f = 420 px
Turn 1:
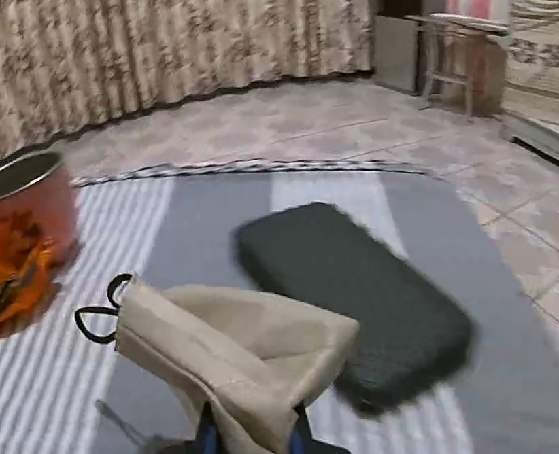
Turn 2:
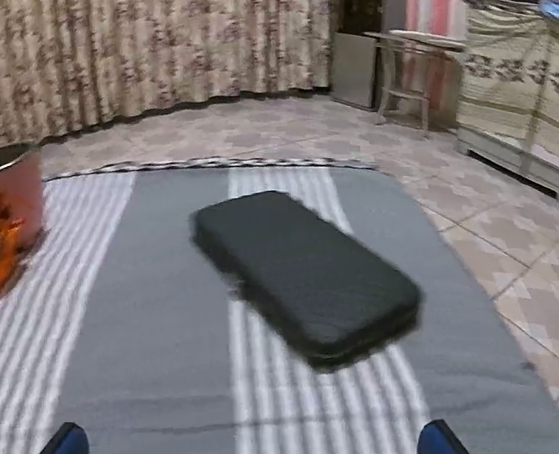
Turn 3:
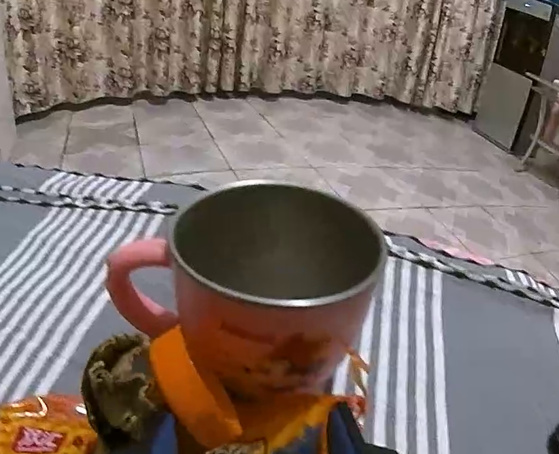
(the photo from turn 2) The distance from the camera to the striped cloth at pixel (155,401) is 17.1 centimeters.
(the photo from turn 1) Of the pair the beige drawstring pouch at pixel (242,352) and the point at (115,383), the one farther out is the point at (115,383).
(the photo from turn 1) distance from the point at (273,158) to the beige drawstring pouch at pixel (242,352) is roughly 155.7 centimeters
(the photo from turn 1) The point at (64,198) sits 27.3 centimeters from the camera.
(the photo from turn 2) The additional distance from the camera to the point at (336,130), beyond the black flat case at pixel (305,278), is 196.9 centimeters.
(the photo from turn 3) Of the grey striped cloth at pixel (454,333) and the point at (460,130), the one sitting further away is the point at (460,130).
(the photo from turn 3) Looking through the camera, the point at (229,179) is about 139.4 centimeters away.
